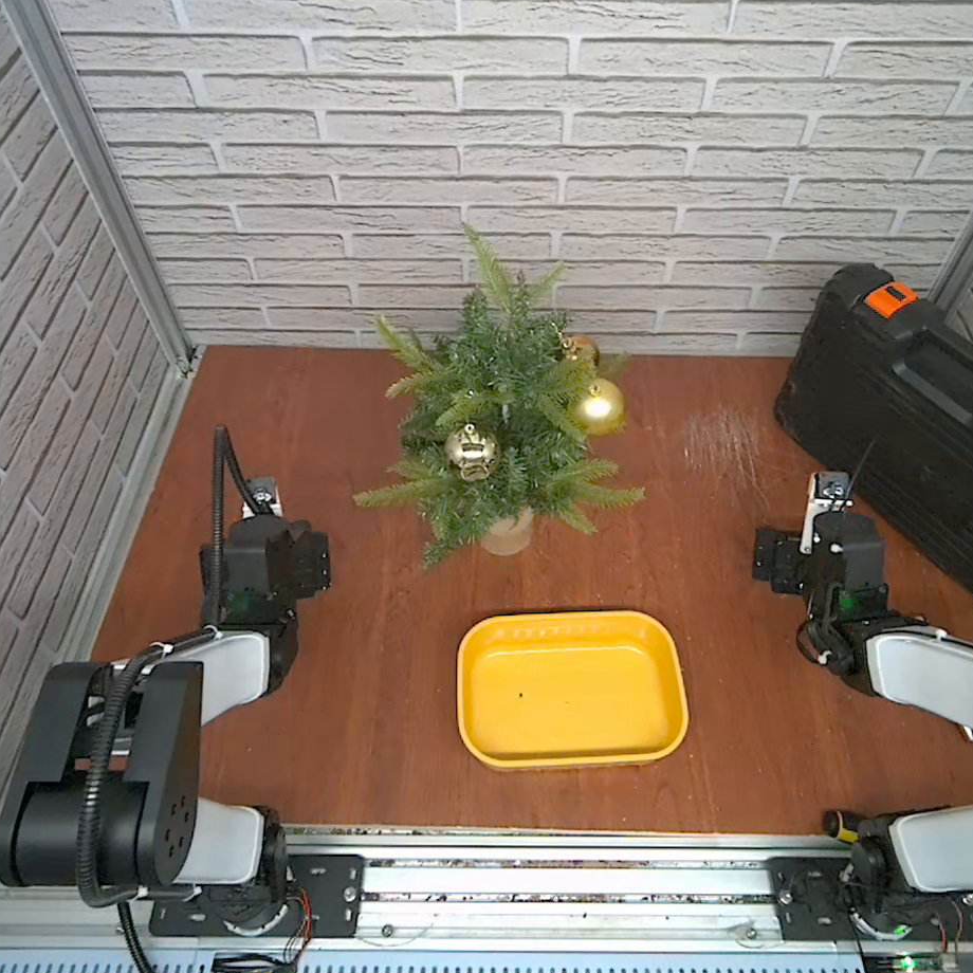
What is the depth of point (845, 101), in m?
0.945
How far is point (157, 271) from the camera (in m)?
1.134
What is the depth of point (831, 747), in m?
0.858
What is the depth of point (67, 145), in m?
0.955
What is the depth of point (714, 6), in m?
0.863
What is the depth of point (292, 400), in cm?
116.5
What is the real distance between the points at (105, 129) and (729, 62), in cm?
77.9
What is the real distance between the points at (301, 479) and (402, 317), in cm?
30.6
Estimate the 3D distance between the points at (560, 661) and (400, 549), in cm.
25.9
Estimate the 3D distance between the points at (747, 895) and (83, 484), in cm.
91.8
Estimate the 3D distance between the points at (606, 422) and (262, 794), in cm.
54.1
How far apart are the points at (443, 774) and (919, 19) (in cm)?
100.3
